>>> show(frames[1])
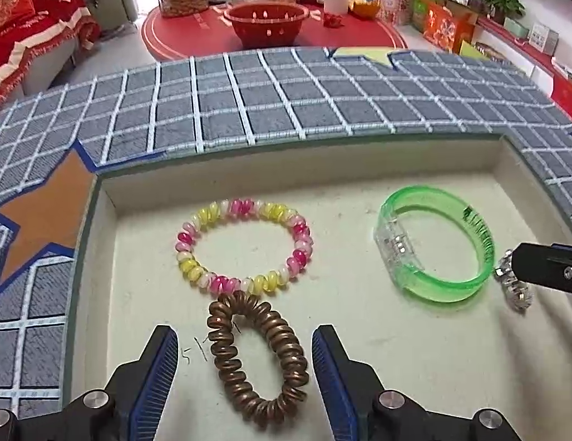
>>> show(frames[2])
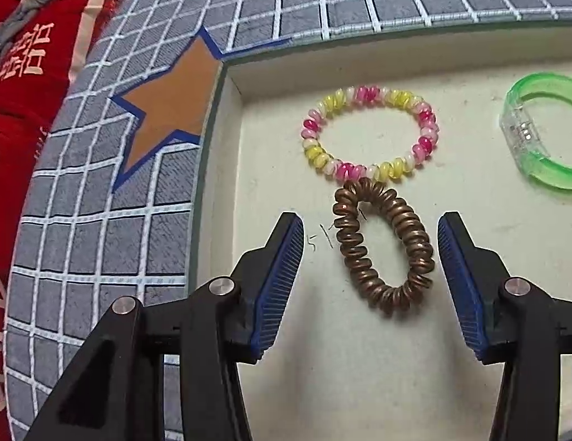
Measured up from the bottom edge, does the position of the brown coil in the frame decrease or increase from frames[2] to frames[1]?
decrease

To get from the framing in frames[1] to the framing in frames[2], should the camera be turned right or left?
left

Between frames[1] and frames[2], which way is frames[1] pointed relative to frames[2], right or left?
right

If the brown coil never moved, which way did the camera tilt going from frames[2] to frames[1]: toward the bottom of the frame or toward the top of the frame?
toward the top of the frame

